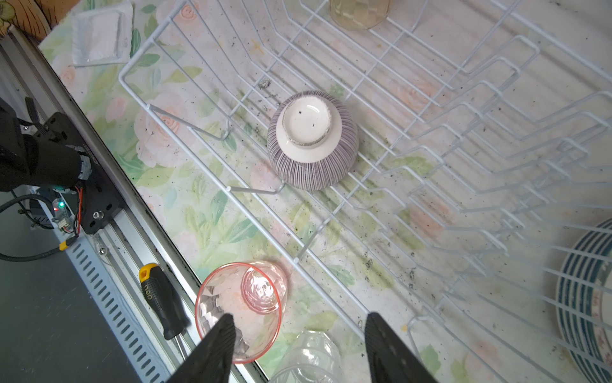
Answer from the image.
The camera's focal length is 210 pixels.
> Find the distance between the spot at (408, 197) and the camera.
27.2 cm
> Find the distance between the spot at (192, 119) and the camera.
32.6 cm
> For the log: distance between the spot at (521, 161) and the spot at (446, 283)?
16.7 cm
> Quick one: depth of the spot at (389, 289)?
26.4 cm
